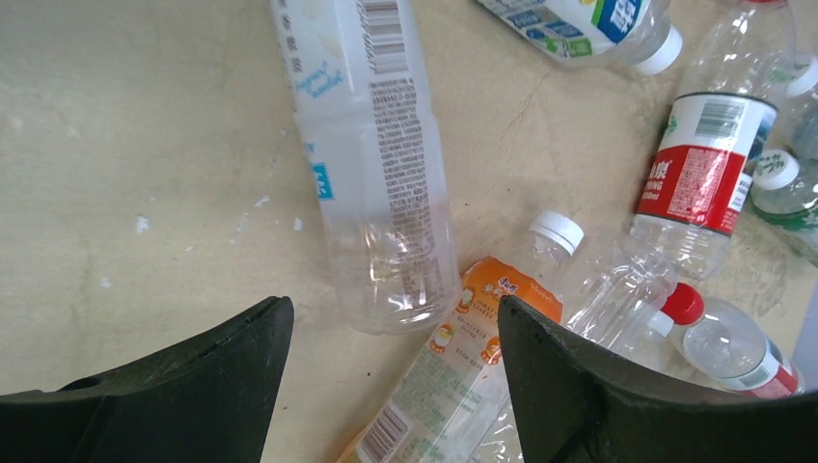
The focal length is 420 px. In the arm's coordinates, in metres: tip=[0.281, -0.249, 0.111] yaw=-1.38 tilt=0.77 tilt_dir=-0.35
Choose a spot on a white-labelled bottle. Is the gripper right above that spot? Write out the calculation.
White-labelled bottle: at (720, 340)
Spot straight below the gripper: (358, 273)
Error right in the image ≈ 0.328 m
Error up in the image ≈ -0.105 m
Image right, in the arm's axes = (cos(yaw), sin(yaw)) = (cos(-1.38), sin(-1.38)) = (0.190, -0.982)
Image up, in the arm's axes = (-sin(yaw), cos(yaw)) = (0.982, 0.190)
Move = error right · image right + error up · image up = 0.328 · (0.190, -0.982) + (-0.105) · (0.982, 0.190) = (-0.041, -0.342) m
New position = tip + move = (0.281, -0.249) + (-0.041, -0.342) = (0.240, -0.591) m
Length of the move = √((-0.041)² + (-0.342)²) = 0.344 m
Lined up (within 0.02 m)? 0.344 ≥ 0.02, so no
